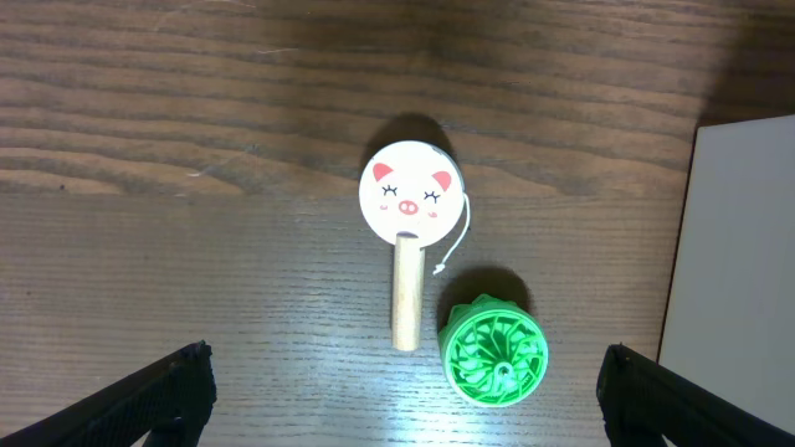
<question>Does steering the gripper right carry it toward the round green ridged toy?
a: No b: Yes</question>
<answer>b</answer>
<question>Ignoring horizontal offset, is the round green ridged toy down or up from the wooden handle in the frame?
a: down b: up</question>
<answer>a</answer>
